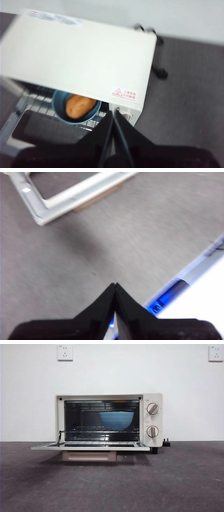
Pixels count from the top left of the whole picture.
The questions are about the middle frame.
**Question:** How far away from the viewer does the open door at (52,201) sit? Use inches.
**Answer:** 12.6 inches

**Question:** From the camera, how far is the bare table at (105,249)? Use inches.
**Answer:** 13.6 inches

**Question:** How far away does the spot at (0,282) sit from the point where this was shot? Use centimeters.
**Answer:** 32.3 centimeters

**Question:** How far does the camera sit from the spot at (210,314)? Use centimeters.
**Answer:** 31.1 centimeters

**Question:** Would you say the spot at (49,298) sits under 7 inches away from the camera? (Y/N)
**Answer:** N

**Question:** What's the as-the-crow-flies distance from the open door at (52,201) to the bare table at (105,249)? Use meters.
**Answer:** 0.142 meters

